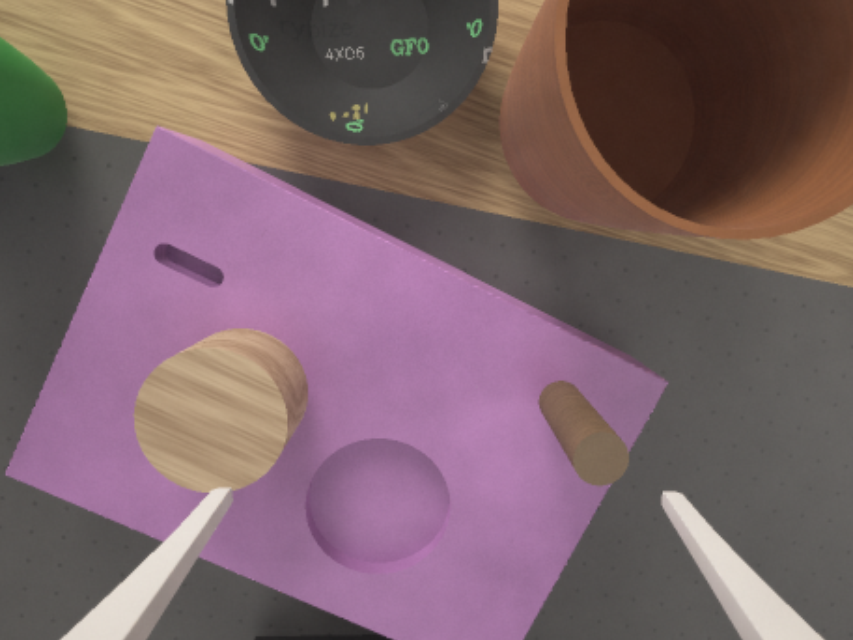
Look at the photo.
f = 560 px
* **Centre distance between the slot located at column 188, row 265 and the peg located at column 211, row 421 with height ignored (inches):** 2 inches
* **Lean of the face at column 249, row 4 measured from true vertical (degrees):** 39 degrees
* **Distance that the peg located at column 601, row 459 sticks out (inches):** 2 inches
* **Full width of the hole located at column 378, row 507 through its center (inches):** 2 inches
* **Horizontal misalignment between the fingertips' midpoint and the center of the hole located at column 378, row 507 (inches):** 2 inches
